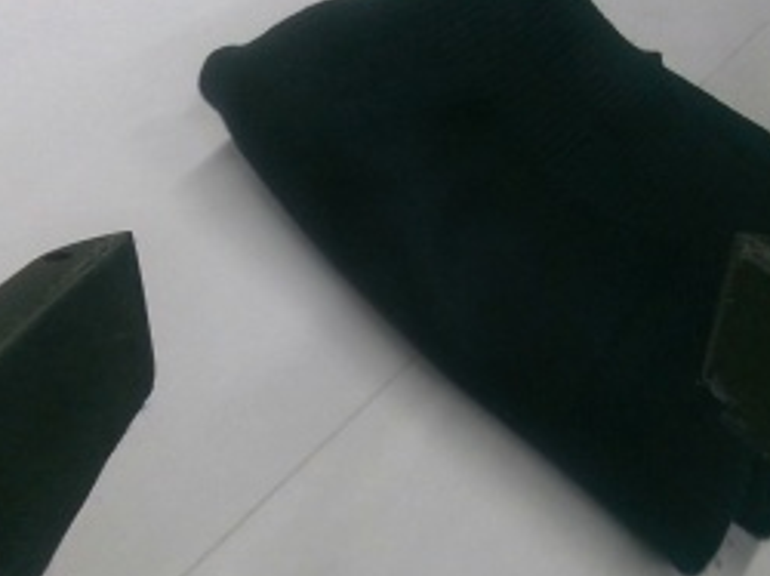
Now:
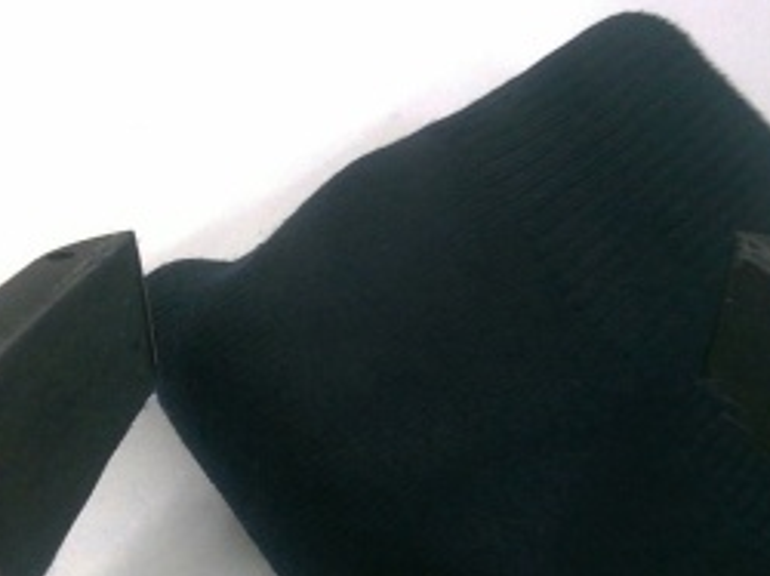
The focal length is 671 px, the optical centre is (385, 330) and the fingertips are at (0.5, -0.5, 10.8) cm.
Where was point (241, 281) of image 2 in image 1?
[259, 60]
